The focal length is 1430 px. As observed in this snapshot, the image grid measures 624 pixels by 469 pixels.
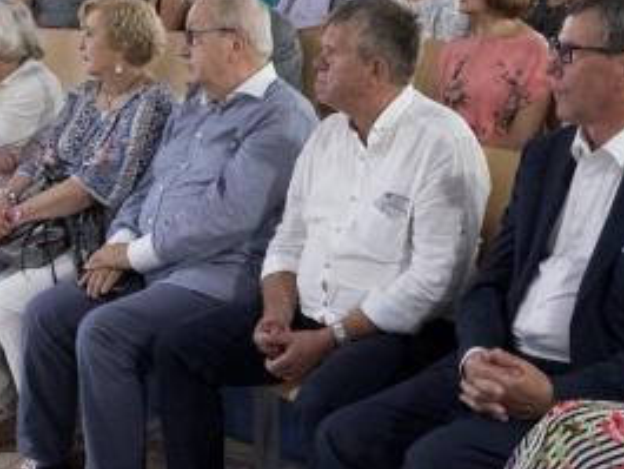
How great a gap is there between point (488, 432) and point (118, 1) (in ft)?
5.22

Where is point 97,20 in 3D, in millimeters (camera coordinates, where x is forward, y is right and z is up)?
(3325, -503, 503)

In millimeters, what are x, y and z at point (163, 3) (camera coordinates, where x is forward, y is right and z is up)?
(5068, -530, 825)

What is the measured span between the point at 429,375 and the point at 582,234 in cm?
36

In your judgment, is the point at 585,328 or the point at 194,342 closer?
the point at 585,328

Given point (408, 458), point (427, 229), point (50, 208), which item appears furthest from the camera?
point (50, 208)

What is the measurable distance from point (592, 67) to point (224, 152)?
1.05 m

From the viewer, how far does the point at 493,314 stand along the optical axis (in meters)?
2.44

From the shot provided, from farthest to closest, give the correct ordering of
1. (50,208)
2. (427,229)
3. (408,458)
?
(50,208)
(427,229)
(408,458)

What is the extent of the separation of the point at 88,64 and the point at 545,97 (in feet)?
3.69

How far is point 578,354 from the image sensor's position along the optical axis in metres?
2.29

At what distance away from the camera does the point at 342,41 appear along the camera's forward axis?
2724 millimetres

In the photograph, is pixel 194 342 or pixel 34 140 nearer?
pixel 194 342

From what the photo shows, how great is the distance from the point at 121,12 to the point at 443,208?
108cm

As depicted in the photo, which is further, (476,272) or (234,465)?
(234,465)

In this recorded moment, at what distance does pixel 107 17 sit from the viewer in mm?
3319

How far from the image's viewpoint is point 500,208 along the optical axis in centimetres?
282

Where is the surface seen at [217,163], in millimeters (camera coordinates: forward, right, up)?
(3119, -207, 155)

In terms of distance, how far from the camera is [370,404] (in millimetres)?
2395

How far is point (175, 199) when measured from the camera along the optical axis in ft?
10.3

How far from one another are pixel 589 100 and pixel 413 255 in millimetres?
519

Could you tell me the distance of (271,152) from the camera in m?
3.06

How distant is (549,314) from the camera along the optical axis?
93.1 inches
